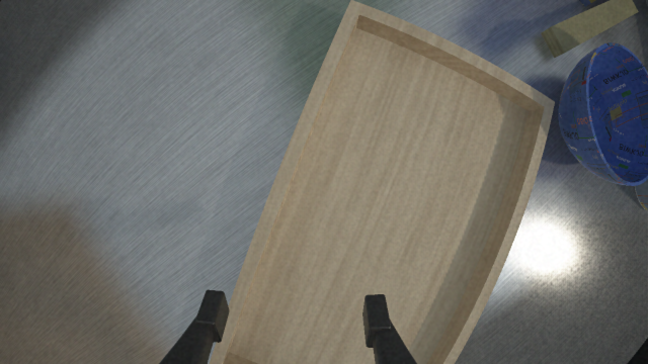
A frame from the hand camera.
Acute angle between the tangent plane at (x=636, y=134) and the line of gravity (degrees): 19
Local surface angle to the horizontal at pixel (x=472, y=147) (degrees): 0
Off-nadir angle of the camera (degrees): 1
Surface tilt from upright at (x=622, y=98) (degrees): 26
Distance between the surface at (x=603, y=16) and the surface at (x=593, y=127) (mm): 103
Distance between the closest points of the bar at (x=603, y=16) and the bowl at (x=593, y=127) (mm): 14
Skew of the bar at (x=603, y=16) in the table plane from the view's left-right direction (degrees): 29
